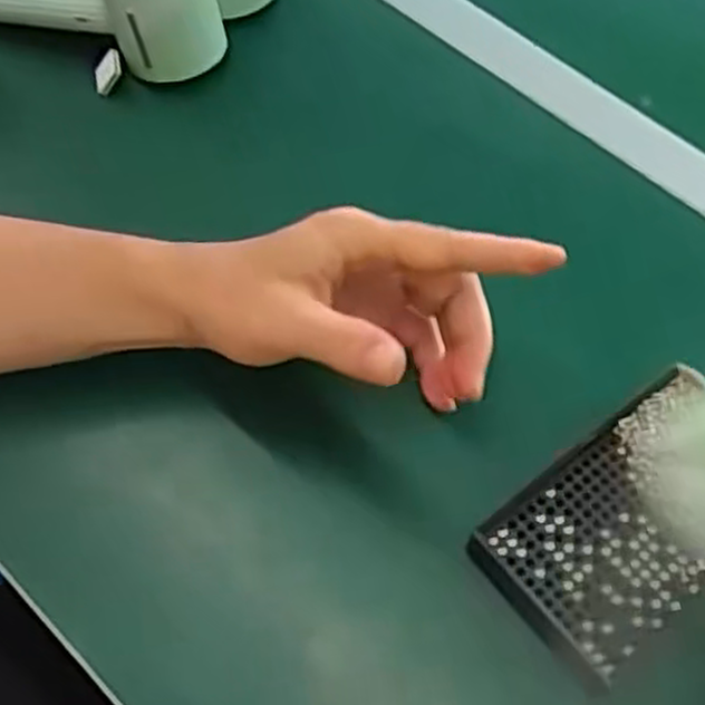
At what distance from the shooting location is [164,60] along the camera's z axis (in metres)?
0.536

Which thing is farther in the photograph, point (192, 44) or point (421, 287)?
point (192, 44)

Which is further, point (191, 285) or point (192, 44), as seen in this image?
point (192, 44)

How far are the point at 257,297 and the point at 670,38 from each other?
1.286 meters

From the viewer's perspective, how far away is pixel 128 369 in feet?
1.463

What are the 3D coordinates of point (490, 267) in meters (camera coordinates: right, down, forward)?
(0.061, -0.038, 0.390)

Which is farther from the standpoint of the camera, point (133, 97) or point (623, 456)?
point (133, 97)

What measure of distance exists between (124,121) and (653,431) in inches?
14.52

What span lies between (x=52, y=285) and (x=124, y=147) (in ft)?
0.652

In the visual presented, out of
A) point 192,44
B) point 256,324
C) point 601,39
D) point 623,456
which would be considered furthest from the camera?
point 601,39

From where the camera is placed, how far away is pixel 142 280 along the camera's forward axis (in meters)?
0.398

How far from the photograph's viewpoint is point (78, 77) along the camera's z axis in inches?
22.16

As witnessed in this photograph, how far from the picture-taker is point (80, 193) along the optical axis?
58.1cm

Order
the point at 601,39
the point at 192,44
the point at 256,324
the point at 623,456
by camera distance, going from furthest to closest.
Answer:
the point at 601,39 > the point at 192,44 > the point at 623,456 > the point at 256,324

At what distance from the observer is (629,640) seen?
14.59 inches

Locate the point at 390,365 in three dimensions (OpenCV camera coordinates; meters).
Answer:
(0.015, 0.005, 0.341)

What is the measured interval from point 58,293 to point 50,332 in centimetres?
2.2

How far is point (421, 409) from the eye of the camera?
0.448 metres

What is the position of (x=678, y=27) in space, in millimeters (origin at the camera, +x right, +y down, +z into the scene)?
(522, -520, 1400)

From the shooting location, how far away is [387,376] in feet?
1.129

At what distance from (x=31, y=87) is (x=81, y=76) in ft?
0.100

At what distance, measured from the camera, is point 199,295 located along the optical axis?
0.390 m
